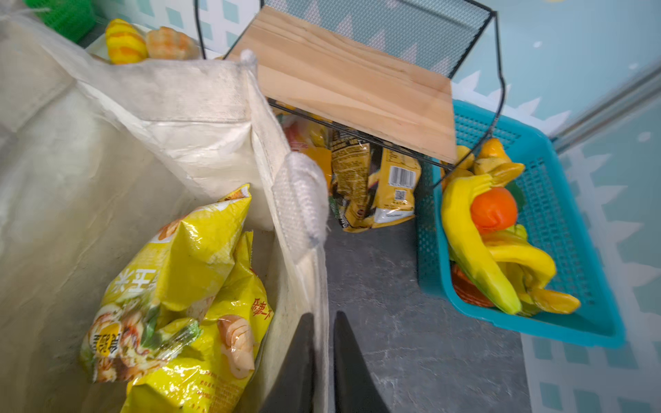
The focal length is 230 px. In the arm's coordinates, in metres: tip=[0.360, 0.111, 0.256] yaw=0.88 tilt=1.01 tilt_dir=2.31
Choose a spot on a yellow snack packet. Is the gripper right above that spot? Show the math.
Yellow snack packet: at (203, 380)
Where the gripper would land: (322, 329)
Gap right in the picture ≈ -0.055 m
Gap up in the picture ≈ -0.022 m
Picture right, in the arm's axes = (cos(yaw), sin(yaw)) = (cos(0.88), sin(0.88)) = (0.637, 0.771)
Picture up, in the arm's axes = (-sin(yaw), cos(yaw)) = (-0.771, 0.637)
Move = gap right × picture right + gap up × picture up = -0.055 × (0.637, 0.771) + (-0.022) × (-0.771, 0.637) = (-0.018, -0.056) m
New position = tip + move = (0.360, 0.111) + (-0.018, -0.056) = (0.342, 0.055) m
Length of the move = √((-0.018)² + (-0.056)²) = 0.059 m
Lined up (within 0.02 m)? 0.059 ≥ 0.02, so no
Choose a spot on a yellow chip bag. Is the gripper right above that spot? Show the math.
Yellow chip bag: at (157, 300)
Where the gripper would land: (322, 329)
Gap right in the picture ≈ -0.087 m
Gap up in the picture ≈ 0.018 m
Picture right, in the arm's axes = (cos(yaw), sin(yaw)) = (cos(0.88), sin(0.88)) = (0.637, 0.771)
Picture up, in the arm's axes = (-sin(yaw), cos(yaw)) = (-0.771, 0.637)
Move = gap right × picture right + gap up × picture up = -0.087 × (0.637, 0.771) + 0.018 × (-0.771, 0.637) = (-0.069, -0.056) m
New position = tip + move = (0.360, 0.111) + (-0.069, -0.056) = (0.291, 0.055) m
Length of the move = √((-0.069)² + (-0.056)²) = 0.089 m
Lined up (within 0.02 m)? 0.089 ≥ 0.02, so no
